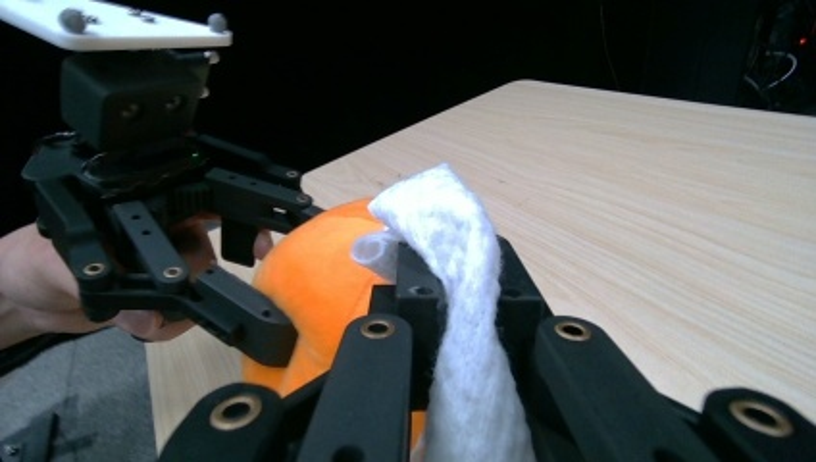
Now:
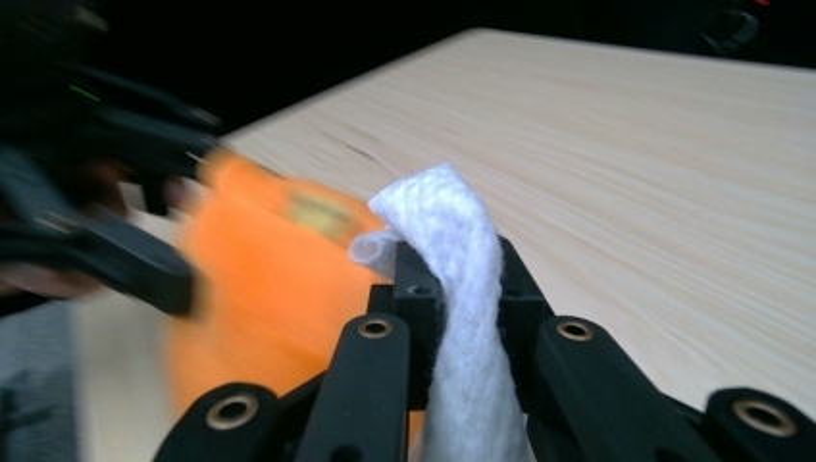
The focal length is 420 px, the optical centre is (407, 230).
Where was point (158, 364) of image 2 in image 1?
hidden
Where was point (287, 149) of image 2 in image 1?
[338, 195]
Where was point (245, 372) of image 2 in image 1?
hidden
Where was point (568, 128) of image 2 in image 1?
[615, 178]
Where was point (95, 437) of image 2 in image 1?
out of view
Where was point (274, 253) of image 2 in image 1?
hidden
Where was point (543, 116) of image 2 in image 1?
[589, 166]
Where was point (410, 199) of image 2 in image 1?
moved
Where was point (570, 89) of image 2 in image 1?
[614, 139]
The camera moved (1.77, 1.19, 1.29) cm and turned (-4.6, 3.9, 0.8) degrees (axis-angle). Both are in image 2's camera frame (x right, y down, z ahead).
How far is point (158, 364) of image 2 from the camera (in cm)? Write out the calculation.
In image 1: hidden, so can't triangulate
Depth ≈ 24.8 cm
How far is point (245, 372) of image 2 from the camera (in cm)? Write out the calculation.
In image 1: hidden, so can't triangulate
Depth ≈ 10.5 cm
